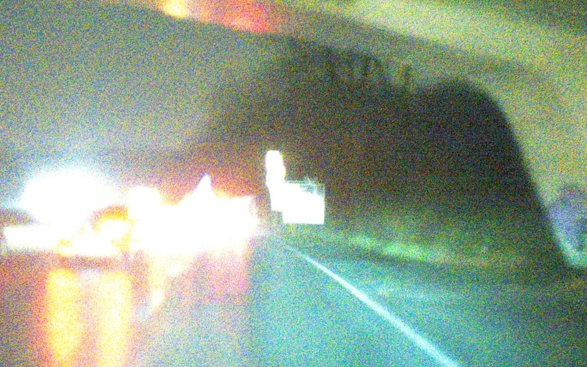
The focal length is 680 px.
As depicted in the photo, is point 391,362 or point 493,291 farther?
point 493,291

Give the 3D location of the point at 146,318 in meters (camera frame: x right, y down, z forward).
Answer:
(-1.97, 1.72, 8.99)

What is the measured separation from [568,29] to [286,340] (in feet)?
40.9

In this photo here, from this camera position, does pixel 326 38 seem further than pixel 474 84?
No

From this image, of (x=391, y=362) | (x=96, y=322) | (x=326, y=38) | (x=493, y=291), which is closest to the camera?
(x=391, y=362)

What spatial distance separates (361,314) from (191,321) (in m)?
2.40

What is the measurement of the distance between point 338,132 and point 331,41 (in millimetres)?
45385

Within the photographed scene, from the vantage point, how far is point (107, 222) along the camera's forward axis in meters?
15.1

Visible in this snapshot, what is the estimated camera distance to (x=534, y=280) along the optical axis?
16.0 meters

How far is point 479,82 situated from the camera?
18.1 metres

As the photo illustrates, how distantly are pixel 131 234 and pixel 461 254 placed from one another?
34.5 feet

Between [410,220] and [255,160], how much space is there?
17459 mm

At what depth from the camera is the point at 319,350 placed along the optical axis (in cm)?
714

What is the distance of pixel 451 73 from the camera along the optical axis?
1769 cm

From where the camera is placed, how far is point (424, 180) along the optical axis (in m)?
25.3

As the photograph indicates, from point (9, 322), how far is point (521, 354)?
6.21m

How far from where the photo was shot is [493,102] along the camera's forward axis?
1823 cm

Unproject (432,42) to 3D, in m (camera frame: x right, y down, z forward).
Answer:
(3.10, -2.98, 15.34)

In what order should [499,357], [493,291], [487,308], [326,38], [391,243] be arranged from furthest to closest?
[391,243] → [326,38] → [493,291] → [487,308] → [499,357]

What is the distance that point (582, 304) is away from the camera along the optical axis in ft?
40.5

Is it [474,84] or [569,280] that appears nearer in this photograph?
[569,280]

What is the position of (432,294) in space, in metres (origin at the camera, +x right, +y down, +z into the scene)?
(2.51, 1.90, 12.31)

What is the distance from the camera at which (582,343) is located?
834cm
